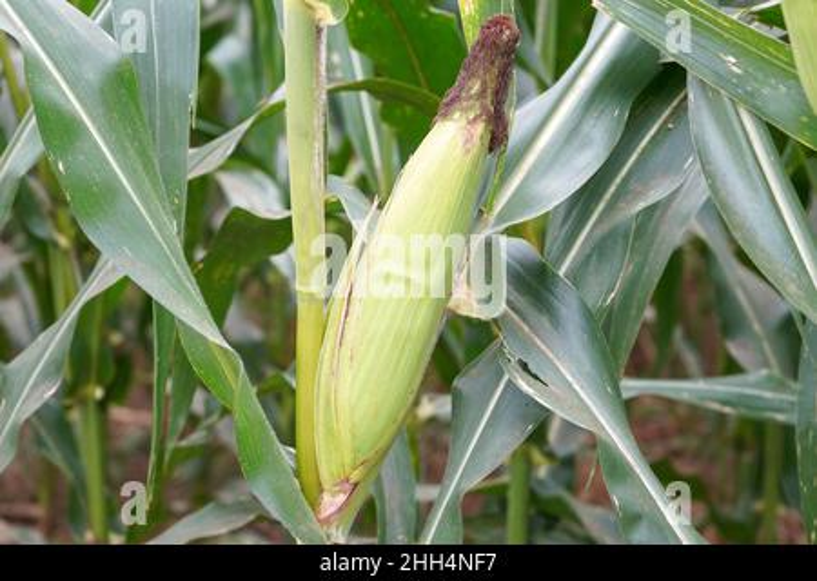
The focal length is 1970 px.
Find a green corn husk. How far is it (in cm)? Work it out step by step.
Position in the image: (411, 275)
Edge pixels: (320, 518), (505, 17)
Apparent size = sqrt((505 - 320)**2 + (518 - 17)**2) = 534 px
Physical size ~ 25.6 cm
Distance = focal length * physical size / apparent size = 1970 * 25.6 / 534 = 94.4 cm
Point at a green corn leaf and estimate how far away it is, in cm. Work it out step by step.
Position in the image: (583, 389)
Edge pixels: (511, 240), (667, 541)
Apparent size = sqrt((667 - 511)**2 + (541 - 240)**2) = 339 px
Physical size ~ 17.5 cm
Distance = focal length * physical size / apparent size = 1970 * 17.5 / 339 = 101.7 cm
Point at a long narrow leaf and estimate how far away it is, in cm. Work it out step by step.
Position in the image: (572, 124)
Edge pixels: (496, 229), (634, 35)
Apparent size = sqrt((634 - 496)**2 + (229 - 35)**2) = 238 px
Physical size ~ 13.0 cm
Distance = focal length * physical size / apparent size = 1970 * 13.0 / 238 = 107.6 cm
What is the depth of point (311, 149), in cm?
95.0
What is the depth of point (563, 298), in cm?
103.3
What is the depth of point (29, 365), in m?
1.152
